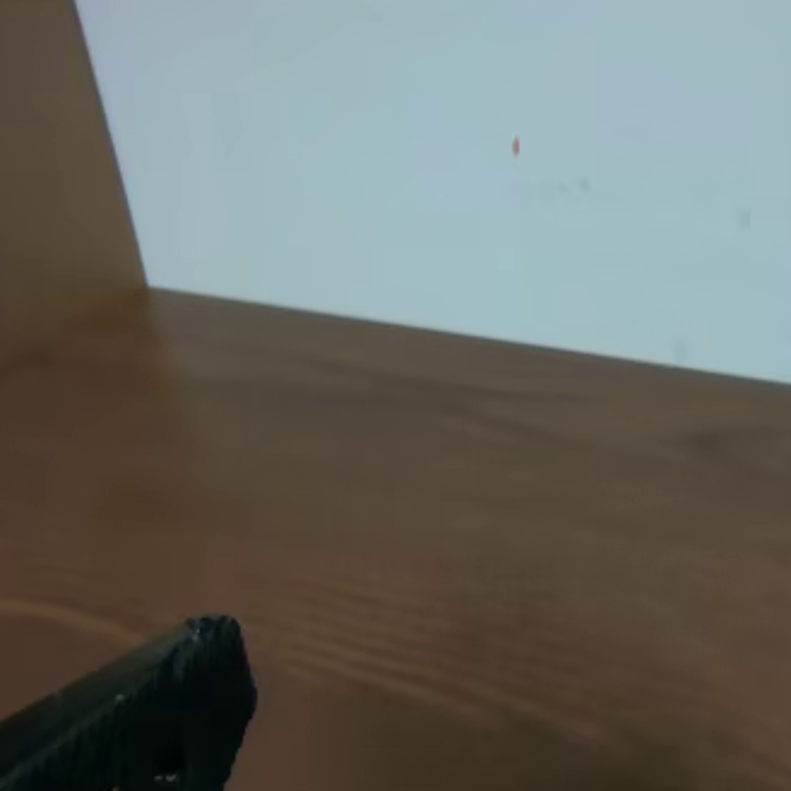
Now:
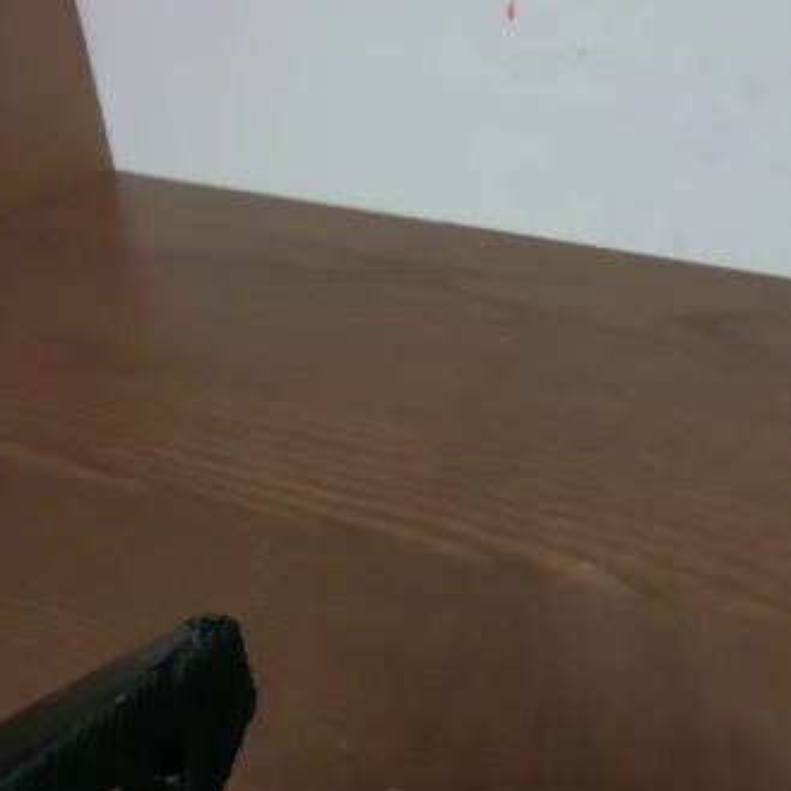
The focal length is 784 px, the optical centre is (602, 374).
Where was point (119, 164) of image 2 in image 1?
[152, 281]
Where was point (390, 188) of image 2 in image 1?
[406, 302]
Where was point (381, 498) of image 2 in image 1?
[403, 657]
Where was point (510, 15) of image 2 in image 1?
[515, 150]
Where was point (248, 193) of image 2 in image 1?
[273, 307]
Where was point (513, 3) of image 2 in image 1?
[517, 140]
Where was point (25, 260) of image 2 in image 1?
[69, 396]
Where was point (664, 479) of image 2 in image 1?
[666, 625]
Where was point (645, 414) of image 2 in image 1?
[648, 551]
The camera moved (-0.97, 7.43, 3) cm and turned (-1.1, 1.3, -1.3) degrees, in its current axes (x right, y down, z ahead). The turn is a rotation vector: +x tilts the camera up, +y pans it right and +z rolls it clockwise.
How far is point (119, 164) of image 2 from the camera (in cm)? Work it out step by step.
Same point in image 1: (152, 281)
Lens distortion: small
Without the rotation = (152, 281) rotated by (1.1, -1.3, 1.3) degrees = (129, 254)
Parallax in y = 254 - 164 = 90 px
Pixels from centre = 254 - 374 = -120 px
Depth = (focal length * move down - pixels from centre * move ahead) / parallax = (784 * 7.43 - (-120) * 3) / 90 = (5825.12 - (-360)) / 90 = 6185.12 / 90 = 68.7 cm
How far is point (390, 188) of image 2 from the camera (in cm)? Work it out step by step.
Same point in image 1: (406, 302)
Lens distortion: small
Without the rotation = (406, 302) rotated by (1.1, -1.3, 1.3) degrees = (388, 282)
Parallax in y = 282 - 188 = 94 px
Pixels from centre = 282 - 374 = -92 px
Depth = (focal length * move down - pixels from centre * move ahead) / parallax = (784 * 7.43 - (-92) * 3) / 94 = (5825.12 - (-276)) / 94 = 6101.12 / 94 = 64.9 cm
